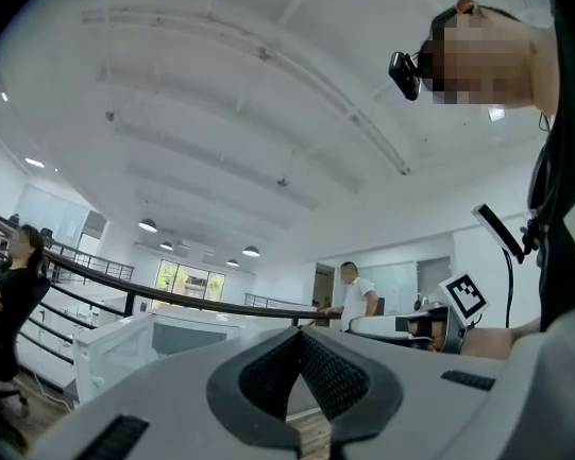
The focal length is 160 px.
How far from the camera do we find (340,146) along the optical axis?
9.468 feet

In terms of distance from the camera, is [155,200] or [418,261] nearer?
[418,261]

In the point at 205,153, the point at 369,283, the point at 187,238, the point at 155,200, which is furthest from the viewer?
the point at 187,238

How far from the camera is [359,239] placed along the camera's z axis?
11.187 feet

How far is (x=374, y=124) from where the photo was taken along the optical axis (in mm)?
2087

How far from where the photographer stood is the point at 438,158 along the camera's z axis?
216.6 centimetres

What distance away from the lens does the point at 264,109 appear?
2509 millimetres

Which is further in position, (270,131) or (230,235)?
(230,235)

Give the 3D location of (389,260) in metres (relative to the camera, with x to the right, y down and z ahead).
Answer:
(3.216, 0.934, 4.426)

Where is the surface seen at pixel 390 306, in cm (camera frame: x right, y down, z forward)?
(311.6, 229.3, 396.3)

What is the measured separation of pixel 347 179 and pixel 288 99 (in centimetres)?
214.0

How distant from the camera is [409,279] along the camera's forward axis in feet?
12.44

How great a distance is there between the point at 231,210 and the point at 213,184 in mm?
1200

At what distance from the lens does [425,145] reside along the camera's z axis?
6.874 ft

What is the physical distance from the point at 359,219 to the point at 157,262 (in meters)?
8.46

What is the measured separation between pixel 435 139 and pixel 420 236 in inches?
68.32

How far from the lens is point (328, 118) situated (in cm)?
245.6

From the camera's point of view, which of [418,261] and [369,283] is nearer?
[369,283]

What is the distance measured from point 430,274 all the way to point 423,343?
5170 millimetres

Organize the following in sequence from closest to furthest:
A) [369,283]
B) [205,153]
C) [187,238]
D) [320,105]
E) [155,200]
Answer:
[369,283] → [320,105] → [205,153] → [155,200] → [187,238]

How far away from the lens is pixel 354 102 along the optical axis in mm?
1874

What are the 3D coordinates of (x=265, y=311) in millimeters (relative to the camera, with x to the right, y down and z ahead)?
(-244, 848, 1542)

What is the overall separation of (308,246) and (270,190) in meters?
2.03
